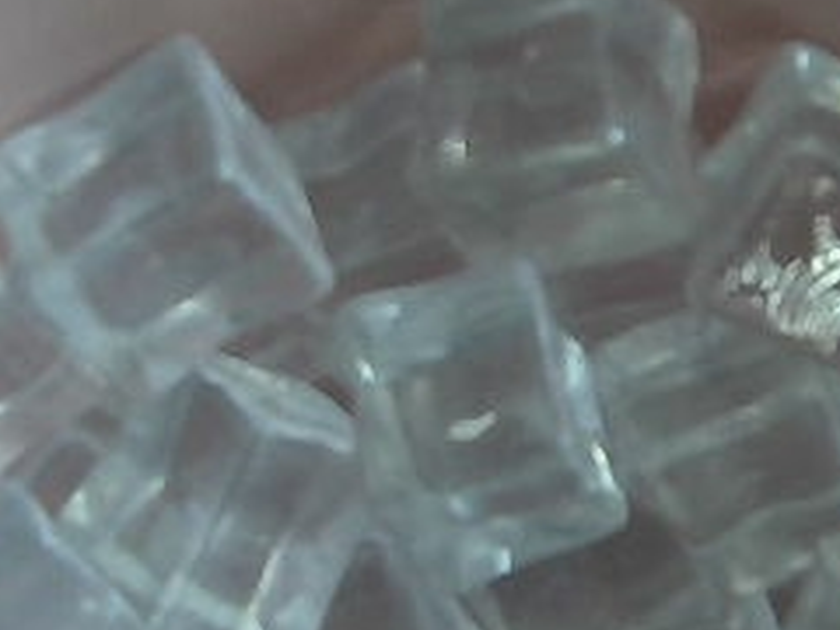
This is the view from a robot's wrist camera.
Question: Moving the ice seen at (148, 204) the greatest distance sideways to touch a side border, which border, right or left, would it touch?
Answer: right

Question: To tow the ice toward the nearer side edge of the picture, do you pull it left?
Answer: yes

